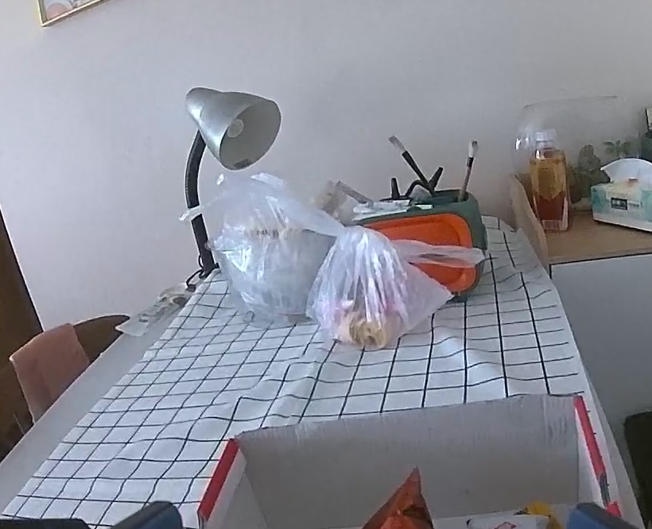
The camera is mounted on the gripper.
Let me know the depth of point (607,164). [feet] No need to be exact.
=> 3 feet from the camera.
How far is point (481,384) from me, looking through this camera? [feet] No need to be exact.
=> Roughly 2 feet from the viewpoint.
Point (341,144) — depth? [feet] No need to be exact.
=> Roughly 4 feet from the viewpoint.
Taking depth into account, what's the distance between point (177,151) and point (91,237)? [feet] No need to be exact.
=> That's roughly 1 foot.
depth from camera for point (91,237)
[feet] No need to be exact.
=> Approximately 5 feet.
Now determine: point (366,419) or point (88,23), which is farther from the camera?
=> Point (88,23) is the farther one.
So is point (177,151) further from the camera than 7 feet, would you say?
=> Nope
